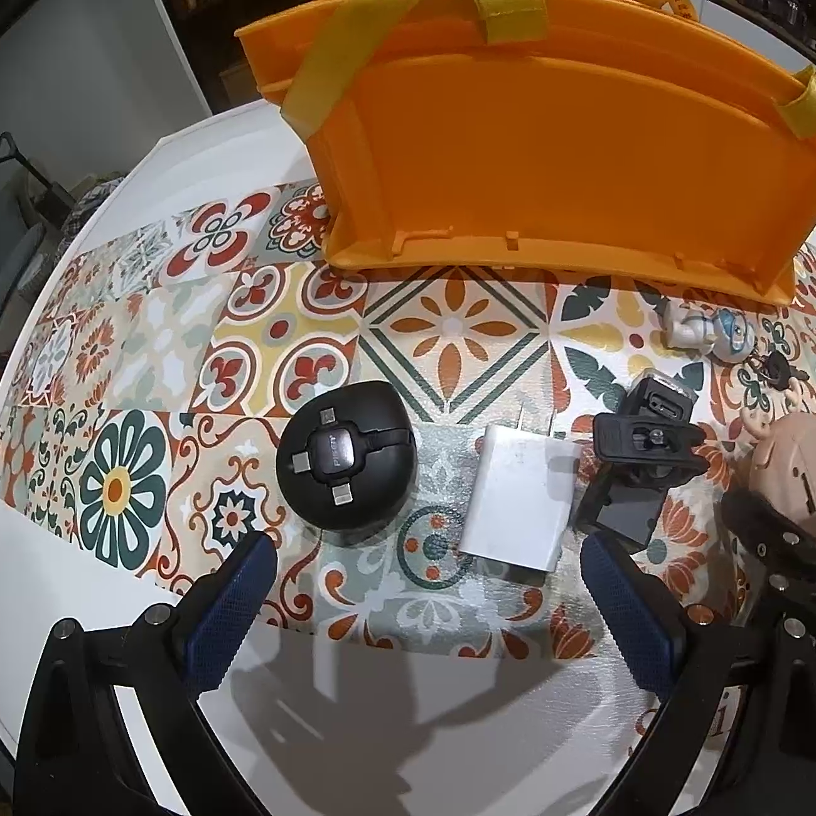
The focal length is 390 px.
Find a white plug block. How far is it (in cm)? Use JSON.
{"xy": [521, 496], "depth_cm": 12.4}
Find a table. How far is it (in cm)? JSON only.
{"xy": [452, 710], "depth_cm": 11.9}
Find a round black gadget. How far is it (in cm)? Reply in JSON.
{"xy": [346, 462], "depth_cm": 13.1}
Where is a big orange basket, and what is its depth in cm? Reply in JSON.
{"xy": [559, 164], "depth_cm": 12.5}
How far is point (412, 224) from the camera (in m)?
0.172
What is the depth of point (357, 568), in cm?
14.3
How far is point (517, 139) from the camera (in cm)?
11.6
